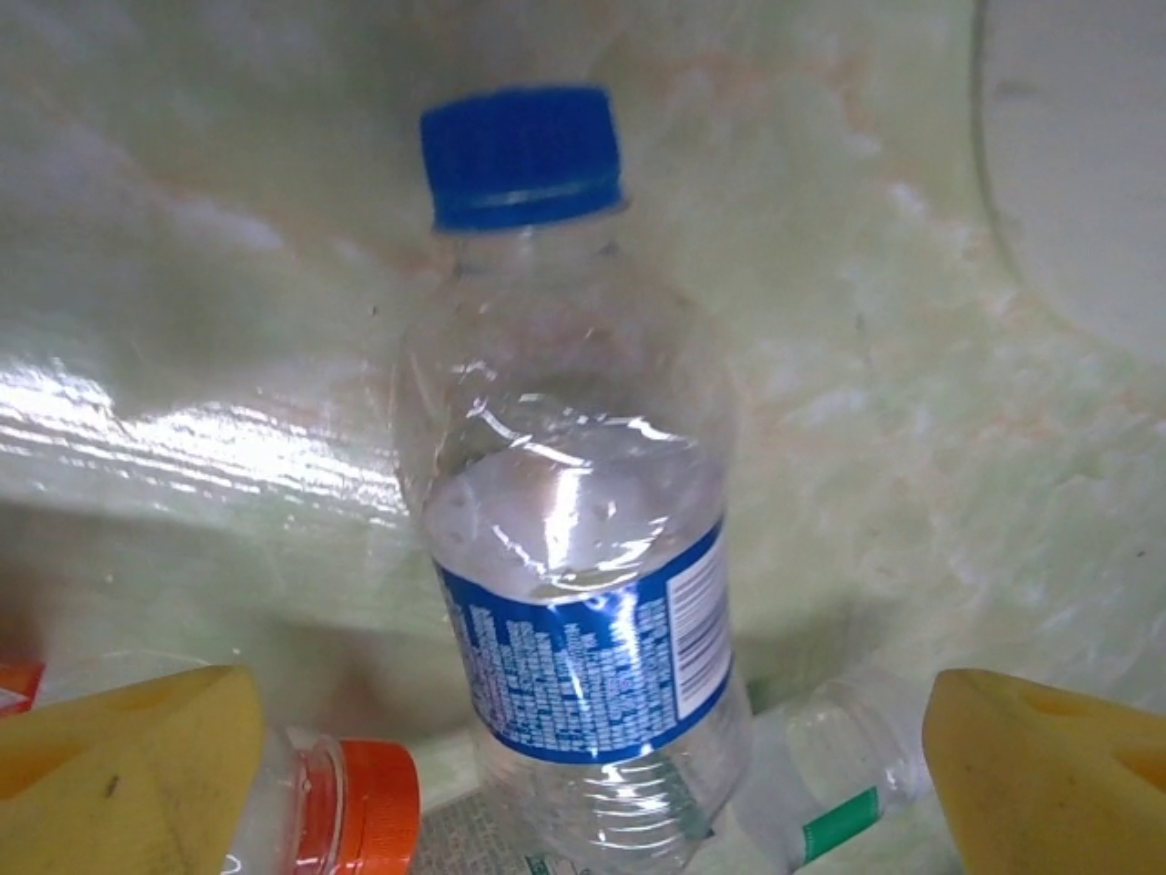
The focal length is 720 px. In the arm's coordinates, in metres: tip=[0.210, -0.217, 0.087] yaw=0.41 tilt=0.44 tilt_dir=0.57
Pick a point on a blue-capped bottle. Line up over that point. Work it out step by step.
Blue-capped bottle: pixel (574, 564)
Going straight down, the gripper lands at: (531, 568)
Gap right in the image ≈ 0.007 m
Gap up in the image ≈ 0.000 m
Image right, in the arm's axes = (cos(yaw), sin(yaw)) = (cos(0.41), sin(0.41)) = (0.917, 0.399)
Image up, in the arm's axes = (-sin(yaw), cos(yaw)) = (-0.399, 0.917)
Move = gap right × image right + gap up × image up = 0.007 × (0.917, 0.399) + 0.000 × (-0.399, 0.917) = (0.006, 0.003) m
Target = tip + move = (0.210, -0.217) + (0.006, 0.003) = (0.216, -0.214) m
Length of the move = √(0.006² + 0.003²) = 0.007 m
Already lined up (within 0.02 m)? 0.007 < 0.02, so yes
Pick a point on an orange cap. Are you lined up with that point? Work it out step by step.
Orange cap: pixel (376, 802)
Going straight down, the gripper lands at: (531, 568)
Gap right in the image ≈ -0.028 m
Gap up in the image ≈ -0.065 m
Image right, in the arm's axes = (cos(yaw), sin(yaw)) = (cos(0.41), sin(0.41)) = (0.917, 0.399)
Image up, in the arm's axes = (-sin(yaw), cos(yaw)) = (-0.399, 0.917)
Move = gap right × image right + gap up × image up = -0.028 × (0.917, 0.399) + (-0.065) × (-0.399, 0.917) = (0.000, -0.071) m
Target = tip + move = (0.210, -0.217) + (0.000, -0.071) = (0.210, -0.288) m
Length of the move = √(0.000² + (-0.071)²) = 0.071 m
Lined up (within 0.02 m)? 0.071 ≥ 0.02, so no
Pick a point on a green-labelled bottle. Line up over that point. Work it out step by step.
Green-labelled bottle: pixel (848, 775)
Going straight down, the gripper lands at: (531, 568)
Gap right in the image ≈ 0.100 m
Gap up in the image ≈ -0.111 m
Image right, in the arm's axes = (cos(yaw), sin(yaw)) = (cos(0.41), sin(0.41)) = (0.917, 0.399)
Image up, in the arm's axes = (-sin(yaw), cos(yaw)) = (-0.399, 0.917)
Move = gap right × image right + gap up × image up = 0.100 × (0.917, 0.399) + (-0.111) × (-0.399, 0.917) = (0.136, -0.062) m
Target = tip + move = (0.210, -0.217) + (0.136, -0.062) = (0.346, -0.279) m
Length of the move = √(0.136² + (-0.062)²) = 0.149 m
Already lined up (within 0.02 m)? 0.149 ≥ 0.02, so no
